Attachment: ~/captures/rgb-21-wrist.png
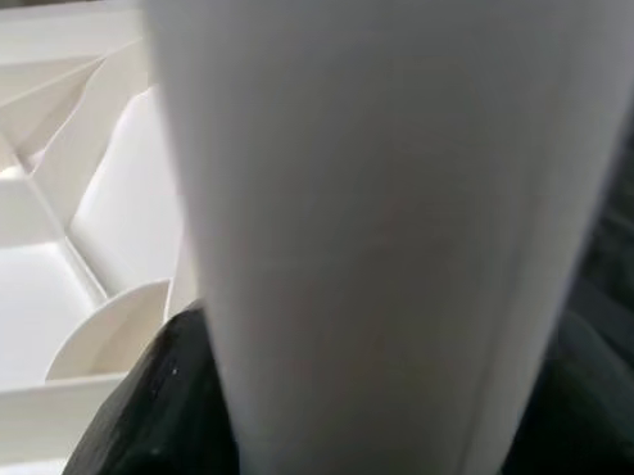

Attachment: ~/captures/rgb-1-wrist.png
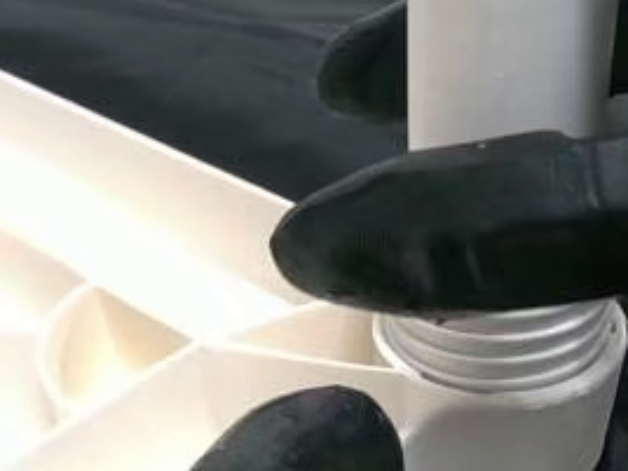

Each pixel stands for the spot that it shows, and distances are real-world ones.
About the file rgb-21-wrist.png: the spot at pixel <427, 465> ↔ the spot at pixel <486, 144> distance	3.7 cm
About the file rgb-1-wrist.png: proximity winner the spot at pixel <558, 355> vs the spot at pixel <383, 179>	the spot at pixel <383, 179>
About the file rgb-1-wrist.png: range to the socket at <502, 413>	18.0 cm
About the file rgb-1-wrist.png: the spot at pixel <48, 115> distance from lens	27.8 cm
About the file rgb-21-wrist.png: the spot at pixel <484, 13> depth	5.4 cm
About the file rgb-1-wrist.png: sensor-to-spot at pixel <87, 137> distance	26.7 cm
